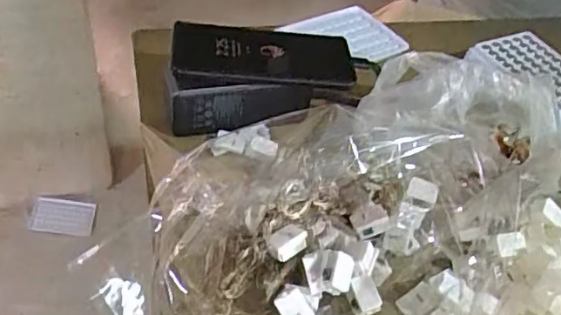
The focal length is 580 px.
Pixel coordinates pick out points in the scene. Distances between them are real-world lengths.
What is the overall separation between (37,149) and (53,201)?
14.3 centimetres

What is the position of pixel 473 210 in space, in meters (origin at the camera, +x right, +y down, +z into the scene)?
(0.149, 0.041, 0.444)

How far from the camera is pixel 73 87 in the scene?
105.8 cm

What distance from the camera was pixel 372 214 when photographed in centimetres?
43.6

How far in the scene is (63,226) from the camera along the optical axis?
124.0 cm

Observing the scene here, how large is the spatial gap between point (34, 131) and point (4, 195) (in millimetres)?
197

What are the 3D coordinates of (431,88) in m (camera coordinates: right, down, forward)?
(0.126, -0.058, 0.480)

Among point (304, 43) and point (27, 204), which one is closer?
point (304, 43)

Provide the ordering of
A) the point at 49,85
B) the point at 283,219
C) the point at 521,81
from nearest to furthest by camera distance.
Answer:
the point at 283,219 < the point at 521,81 < the point at 49,85

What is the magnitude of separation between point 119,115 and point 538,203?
1.236m

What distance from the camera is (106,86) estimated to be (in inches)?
59.38

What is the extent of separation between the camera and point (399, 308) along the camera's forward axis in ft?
1.372

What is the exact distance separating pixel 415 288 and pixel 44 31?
2.644 feet

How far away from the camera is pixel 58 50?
1008 mm

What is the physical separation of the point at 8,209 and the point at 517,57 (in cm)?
105.8

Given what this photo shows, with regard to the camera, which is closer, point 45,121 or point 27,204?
point 45,121

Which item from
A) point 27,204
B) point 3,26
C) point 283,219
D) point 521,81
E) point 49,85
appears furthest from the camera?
point 27,204

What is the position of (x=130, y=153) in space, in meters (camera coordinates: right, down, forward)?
(-0.379, -0.010, 1.458)

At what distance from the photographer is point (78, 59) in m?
1.031

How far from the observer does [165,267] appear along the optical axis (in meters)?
0.350

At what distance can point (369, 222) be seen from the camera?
1.418ft

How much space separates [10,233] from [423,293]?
1.058m

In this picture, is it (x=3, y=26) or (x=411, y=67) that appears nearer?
(x=411, y=67)
